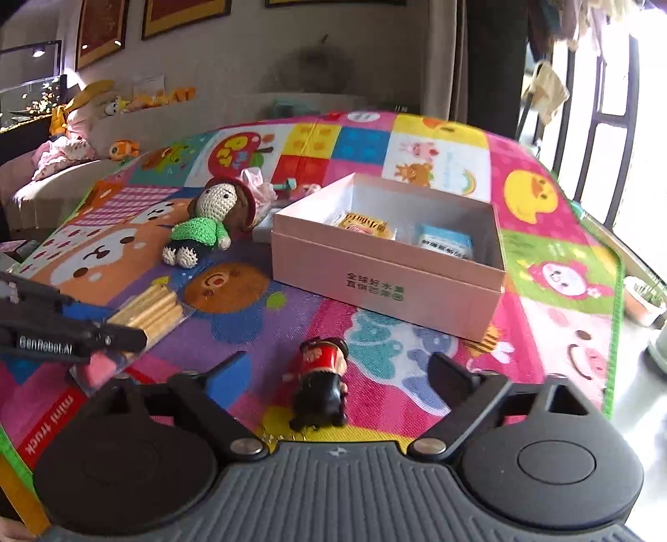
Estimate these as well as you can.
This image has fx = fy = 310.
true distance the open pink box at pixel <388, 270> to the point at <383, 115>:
0.511 m
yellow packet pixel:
<364, 222>
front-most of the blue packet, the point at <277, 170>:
the blue packet
